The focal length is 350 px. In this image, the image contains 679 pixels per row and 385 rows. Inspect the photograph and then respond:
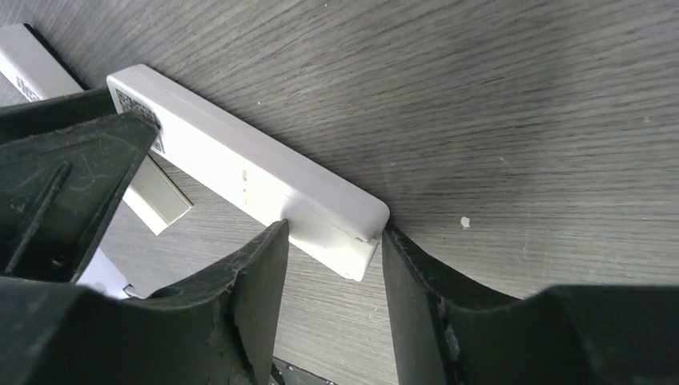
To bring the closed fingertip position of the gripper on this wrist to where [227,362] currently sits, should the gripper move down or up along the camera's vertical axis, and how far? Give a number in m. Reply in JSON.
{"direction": "down", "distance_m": 0.019}

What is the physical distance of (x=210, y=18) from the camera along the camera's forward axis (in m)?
0.134

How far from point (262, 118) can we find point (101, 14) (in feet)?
0.342

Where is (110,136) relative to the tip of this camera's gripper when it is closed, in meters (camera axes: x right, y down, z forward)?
(-0.098, -0.042, 0.000)

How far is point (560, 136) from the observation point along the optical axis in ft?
0.303

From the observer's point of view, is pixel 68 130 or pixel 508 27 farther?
pixel 68 130

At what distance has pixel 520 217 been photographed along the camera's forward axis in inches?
4.44

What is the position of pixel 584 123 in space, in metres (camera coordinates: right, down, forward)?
(0.062, -0.018, 0.088)

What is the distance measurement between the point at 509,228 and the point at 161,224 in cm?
21.5

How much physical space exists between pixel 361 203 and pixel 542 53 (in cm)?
7.6

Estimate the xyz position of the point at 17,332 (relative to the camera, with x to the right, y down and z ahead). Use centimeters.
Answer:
(-3.0, 1.3, 3.1)

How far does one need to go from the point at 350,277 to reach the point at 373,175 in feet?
0.151

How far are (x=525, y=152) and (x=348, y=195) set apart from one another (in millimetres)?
63

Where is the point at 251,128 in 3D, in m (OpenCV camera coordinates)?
(-0.039, -0.028, 0.152)

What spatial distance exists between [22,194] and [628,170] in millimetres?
207

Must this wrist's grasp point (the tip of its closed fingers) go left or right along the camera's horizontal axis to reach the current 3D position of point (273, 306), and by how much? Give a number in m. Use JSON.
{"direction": "left", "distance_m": 0.021}

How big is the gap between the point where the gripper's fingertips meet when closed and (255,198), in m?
0.038

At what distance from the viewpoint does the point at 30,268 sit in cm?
14.1

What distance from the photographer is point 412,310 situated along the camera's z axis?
8.9cm

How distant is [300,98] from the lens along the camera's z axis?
134 mm

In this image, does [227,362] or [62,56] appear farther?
[62,56]

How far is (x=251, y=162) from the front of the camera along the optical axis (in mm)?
140

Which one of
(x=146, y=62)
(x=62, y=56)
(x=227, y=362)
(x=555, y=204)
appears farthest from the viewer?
(x=62, y=56)

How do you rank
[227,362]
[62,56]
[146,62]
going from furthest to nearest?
1. [62,56]
2. [146,62]
3. [227,362]

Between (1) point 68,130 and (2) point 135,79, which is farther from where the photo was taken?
(2) point 135,79

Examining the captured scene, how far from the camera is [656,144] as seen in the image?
8.2 cm

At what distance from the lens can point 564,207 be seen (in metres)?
0.103
